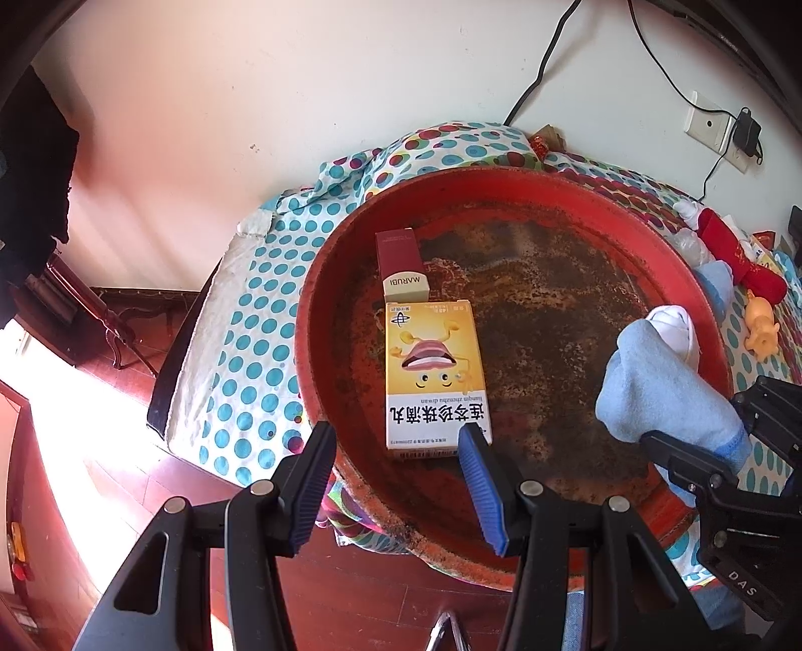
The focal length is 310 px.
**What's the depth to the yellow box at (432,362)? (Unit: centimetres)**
15.7 cm

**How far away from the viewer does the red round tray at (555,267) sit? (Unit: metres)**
0.224 m

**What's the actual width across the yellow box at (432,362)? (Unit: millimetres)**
49 mm

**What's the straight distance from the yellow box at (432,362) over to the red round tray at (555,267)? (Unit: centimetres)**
15.1 cm

